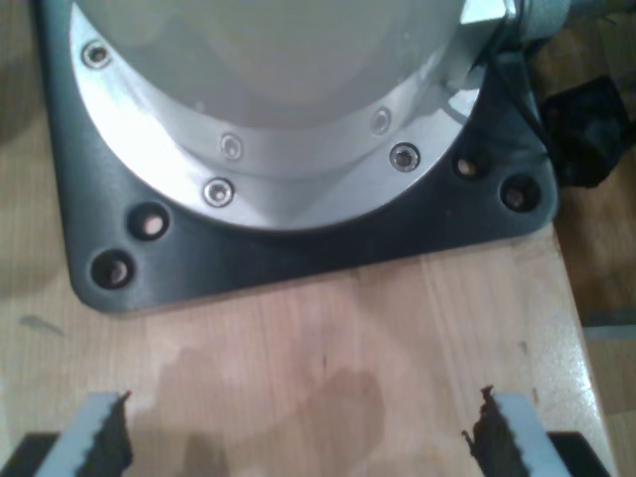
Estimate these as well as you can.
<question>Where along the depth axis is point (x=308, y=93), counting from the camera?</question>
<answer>124 mm.</answer>
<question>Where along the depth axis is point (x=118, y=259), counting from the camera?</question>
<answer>176 mm.</answer>
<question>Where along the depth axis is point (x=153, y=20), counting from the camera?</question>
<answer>104 mm.</answer>
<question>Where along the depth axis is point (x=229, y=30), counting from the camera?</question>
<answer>101 mm.</answer>
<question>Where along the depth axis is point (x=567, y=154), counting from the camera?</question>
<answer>185 mm.</answer>
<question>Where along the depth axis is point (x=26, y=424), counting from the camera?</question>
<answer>172 mm.</answer>
